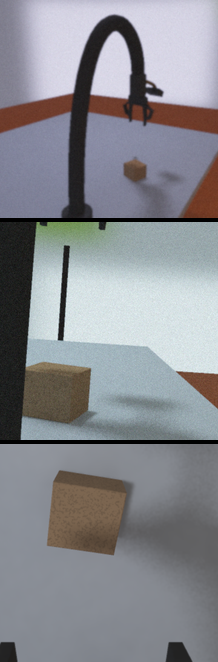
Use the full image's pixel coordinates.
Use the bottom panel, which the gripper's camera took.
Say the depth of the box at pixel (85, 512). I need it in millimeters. 260
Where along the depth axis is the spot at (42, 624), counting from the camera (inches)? 14.8
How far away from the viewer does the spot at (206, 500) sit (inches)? 12.4
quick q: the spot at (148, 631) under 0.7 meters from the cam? yes
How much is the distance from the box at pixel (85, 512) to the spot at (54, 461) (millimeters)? 70
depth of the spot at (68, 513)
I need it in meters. 0.259
